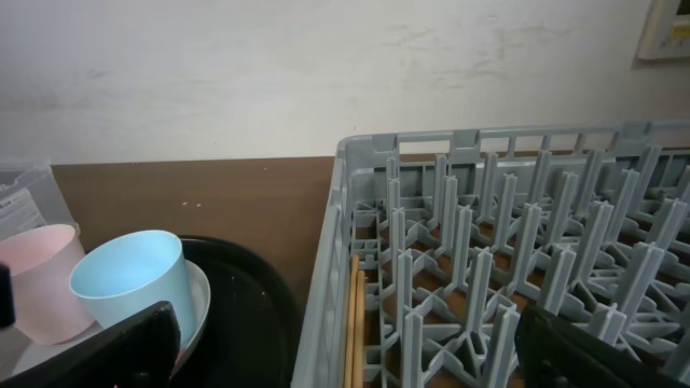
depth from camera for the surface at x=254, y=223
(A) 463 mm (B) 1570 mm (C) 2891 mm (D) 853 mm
A
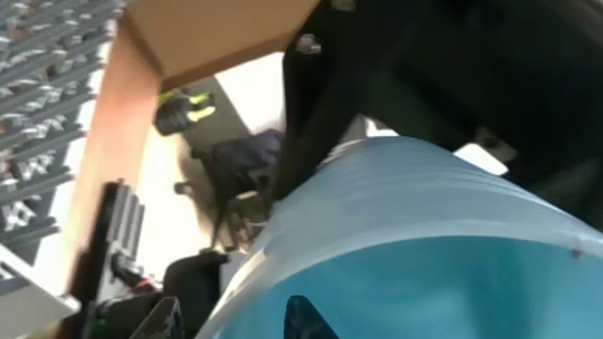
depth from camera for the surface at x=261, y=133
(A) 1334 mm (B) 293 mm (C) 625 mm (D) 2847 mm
D
